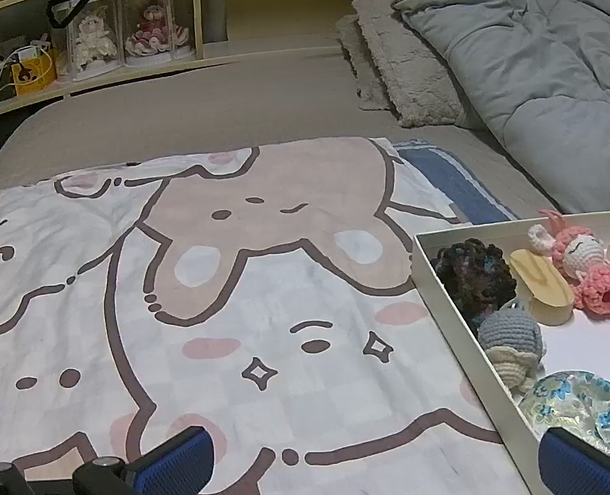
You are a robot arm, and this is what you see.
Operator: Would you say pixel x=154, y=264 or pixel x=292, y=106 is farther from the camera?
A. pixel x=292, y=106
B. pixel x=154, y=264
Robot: A.
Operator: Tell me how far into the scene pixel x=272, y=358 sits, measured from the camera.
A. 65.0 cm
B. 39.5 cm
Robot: B.
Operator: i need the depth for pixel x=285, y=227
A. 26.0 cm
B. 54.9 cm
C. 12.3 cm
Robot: B.
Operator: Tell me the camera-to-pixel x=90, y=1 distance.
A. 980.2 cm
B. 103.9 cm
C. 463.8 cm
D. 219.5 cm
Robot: B.
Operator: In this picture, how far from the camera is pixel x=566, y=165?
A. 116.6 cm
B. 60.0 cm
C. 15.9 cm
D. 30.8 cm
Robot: B.
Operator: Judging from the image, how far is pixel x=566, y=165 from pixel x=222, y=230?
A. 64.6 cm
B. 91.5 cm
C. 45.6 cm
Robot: C.
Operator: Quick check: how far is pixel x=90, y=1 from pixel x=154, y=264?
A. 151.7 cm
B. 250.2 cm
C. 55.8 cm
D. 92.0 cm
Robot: D.
